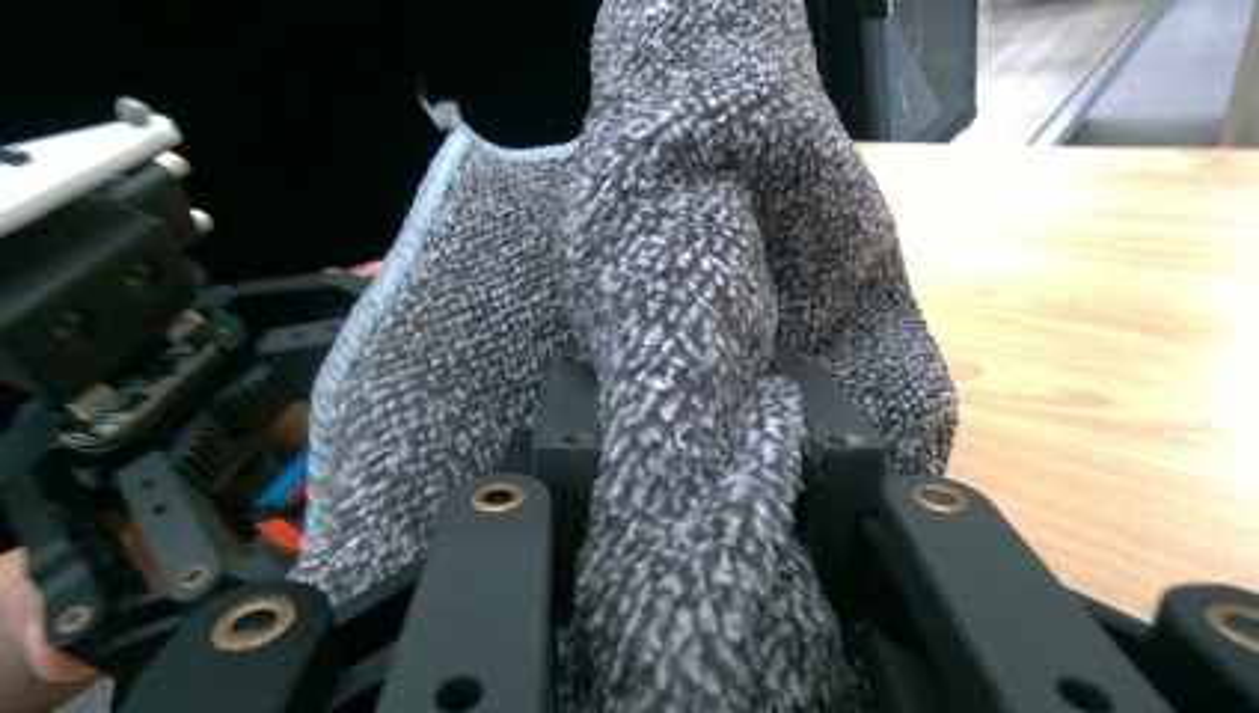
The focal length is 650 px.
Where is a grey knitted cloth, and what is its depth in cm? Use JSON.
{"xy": [675, 245], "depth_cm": 8.1}
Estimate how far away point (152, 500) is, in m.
0.14
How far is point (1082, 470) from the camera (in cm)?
24.9
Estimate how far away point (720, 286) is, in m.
0.08
